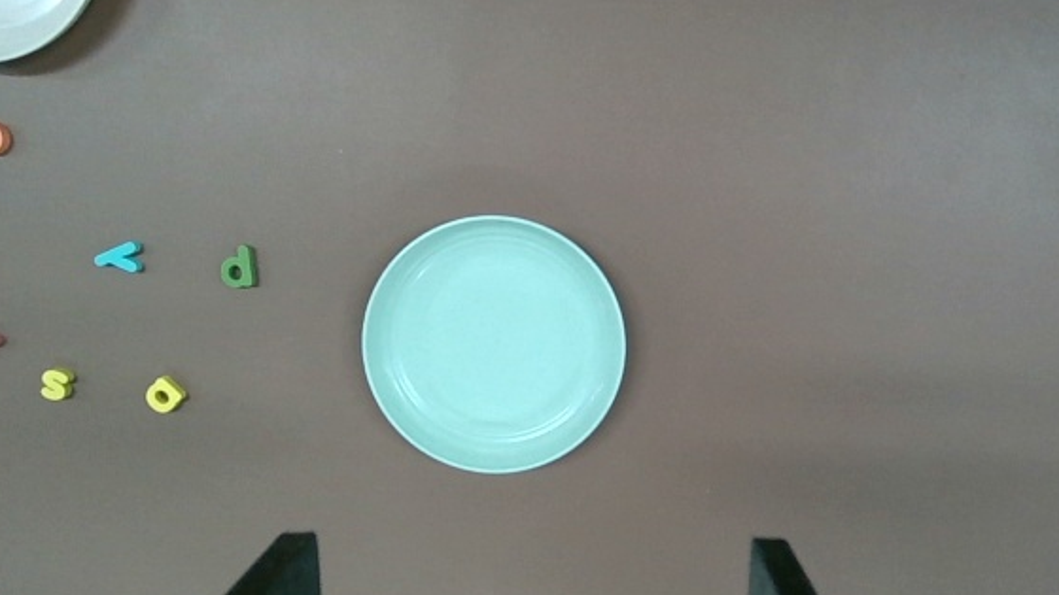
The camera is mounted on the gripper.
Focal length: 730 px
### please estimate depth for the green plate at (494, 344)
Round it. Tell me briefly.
57 cm from the camera.

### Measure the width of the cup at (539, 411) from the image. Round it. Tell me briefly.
This photo doesn't show any cup.

